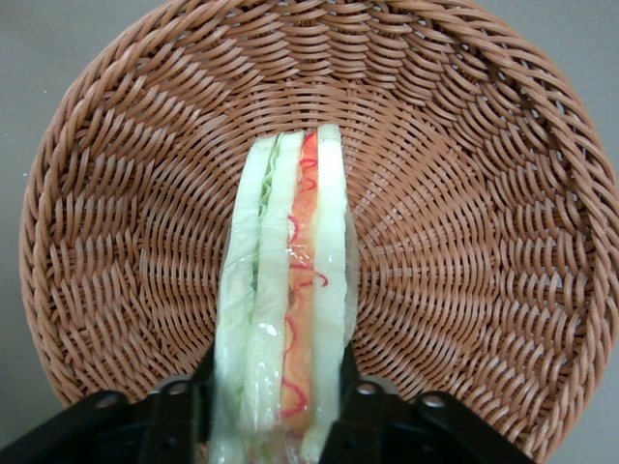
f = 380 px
<question>Is the spot at pixel (x=540, y=54) more remote from the camera than the spot at pixel (x=221, y=99)? (yes/no)</question>
<answer>no</answer>
<question>What's the camera depth reading for the spot at pixel (x=148, y=342)?</question>
<answer>~23.4 centimetres</answer>
<question>How distant is the spot at pixel (x=2, y=160) from the spot at pixel (x=137, y=201)?</question>
<answer>~9.7 centimetres</answer>
<question>Relative to the camera, is the spot at pixel (x=335, y=138) farther off than the spot at pixel (x=2, y=160)? (yes/no)</question>
<answer>no</answer>
